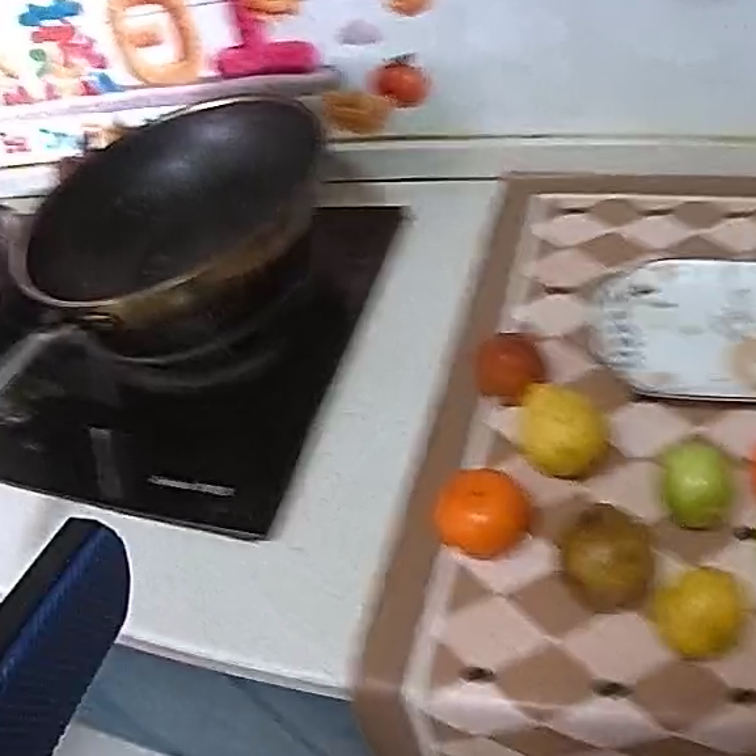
the lemon located at (x=561, y=425) physical width (millimetres): 59
the lemon located at (x=561, y=425) camera depth (millimetres): 528
